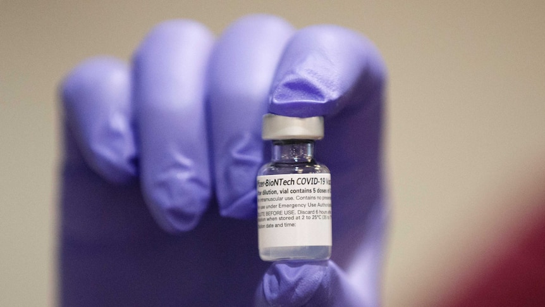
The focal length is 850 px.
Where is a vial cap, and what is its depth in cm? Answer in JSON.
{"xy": [292, 128], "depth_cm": 18.6}
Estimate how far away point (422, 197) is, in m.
0.25
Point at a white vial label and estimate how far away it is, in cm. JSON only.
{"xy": [294, 210], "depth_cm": 18.5}
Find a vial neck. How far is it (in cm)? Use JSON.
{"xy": [293, 150], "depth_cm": 19.6}
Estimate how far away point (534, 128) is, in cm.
24.6
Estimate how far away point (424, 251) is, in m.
0.25
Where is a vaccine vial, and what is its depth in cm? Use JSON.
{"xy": [294, 192], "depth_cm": 18.5}
